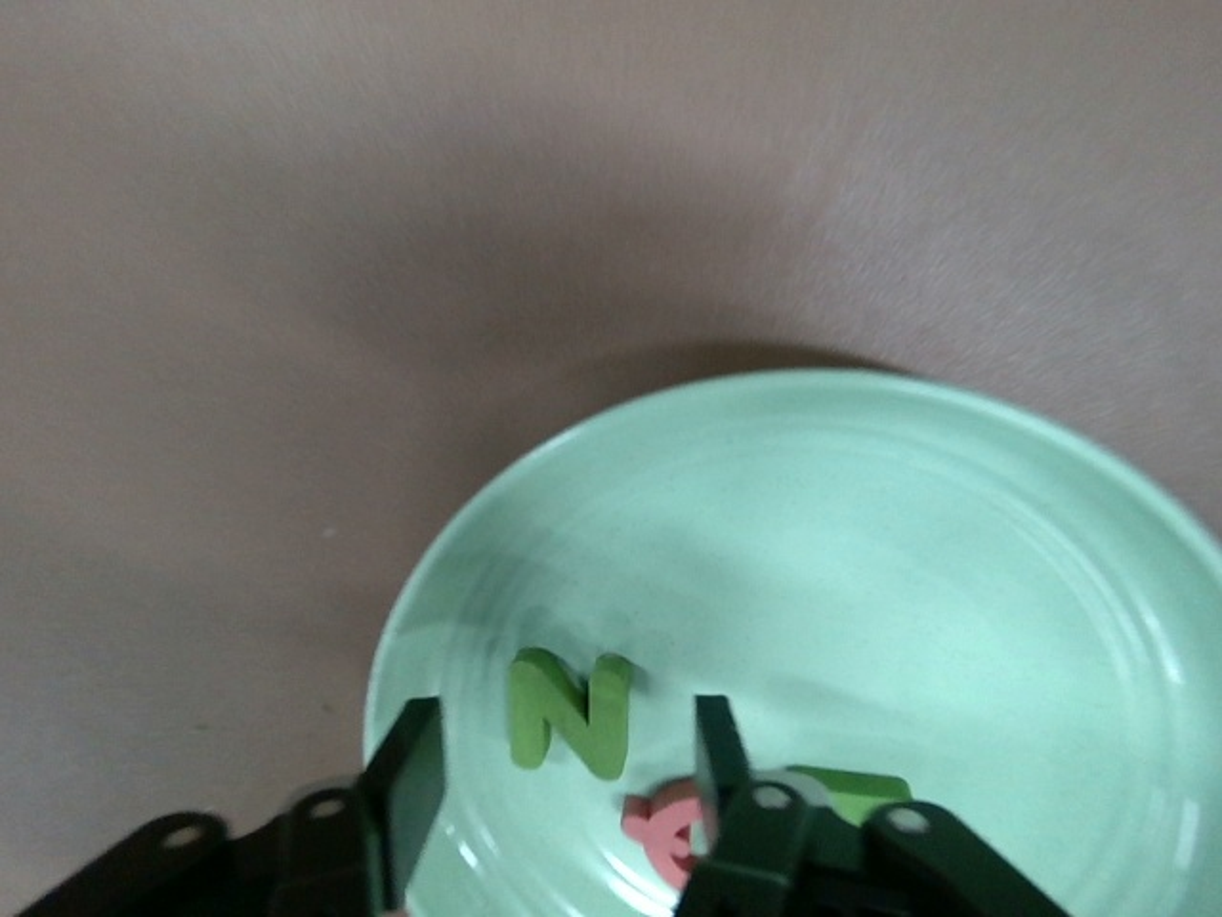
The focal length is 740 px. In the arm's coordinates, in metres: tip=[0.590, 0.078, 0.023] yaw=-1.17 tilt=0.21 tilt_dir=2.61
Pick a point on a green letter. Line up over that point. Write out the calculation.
Green letter: pixel (568, 713)
Spot straight below the gripper: (581, 691)
Error right in the picture ≈ -0.004 m
Error up in the picture ≈ -0.006 m
Picture right, in the arm's axes = (cos(yaw), sin(yaw)) = (cos(-1.17), sin(-1.17)) = (0.390, -0.921)
Picture up, in the arm's axes = (-sin(yaw), cos(yaw)) = (0.921, 0.390)
Move = error right · picture right + error up · picture up = -0.004 · (0.390, -0.921) + (-0.006) · (0.921, 0.390) = (-0.007, 0.001) m
New position = tip + move = (0.590, 0.078) + (-0.007, 0.001) = (0.583, 0.079) m
Length of the move = √((-0.007)² + 0.001²) = 0.007 m
Lined up before moving (within 0.02 m)? 0.007 < 0.02, so yes
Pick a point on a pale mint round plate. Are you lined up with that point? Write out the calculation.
Pale mint round plate: pixel (917, 575)
Spot straight below the gripper: (581, 691)
Error right in the picture ≈ 0.076 m
Error up in the picture ≈ 0.033 m
Picture right, in the arm's axes = (cos(yaw), sin(yaw)) = (cos(-1.17), sin(-1.17)) = (0.390, -0.921)
Picture up, in the arm's axes = (-sin(yaw), cos(yaw)) = (0.921, 0.390)
Move = error right · picture right + error up · picture up = 0.076 · (0.390, -0.921) + 0.033 · (0.921, 0.390) = (0.060, -0.057) m
New position = tip + move = (0.590, 0.078) + (0.060, -0.057) = (0.650, 0.021) m
Length of the move = √(0.060² + (-0.057)²) = 0.083 m
Lined up (within 0.02 m)? 0.083 ≥ 0.02, so no
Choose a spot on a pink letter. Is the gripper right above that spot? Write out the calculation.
Pink letter: pixel (669, 833)
Spot straight below the gripper: (581, 691)
Error right in the picture ≈ 0.021 m
Error up in the picture ≈ -0.040 m
Picture right, in the arm's axes = (cos(yaw), sin(yaw)) = (cos(-1.17), sin(-1.17)) = (0.390, -0.921)
Picture up, in the arm's axes = (-sin(yaw), cos(yaw)) = (0.921, 0.390)
Move = error right · picture right + error up · picture up = 0.021 · (0.390, -0.921) + (-0.040) · (0.921, 0.390) = (-0.029, -0.035) m
New position = tip + move = (0.590, 0.078) + (-0.029, -0.035) = (0.561, 0.043) m
Length of the move = √((-0.029)² + (-0.035)²) = 0.045 m
Lined up (within 0.02 m)? 0.045 ≥ 0.02, so no
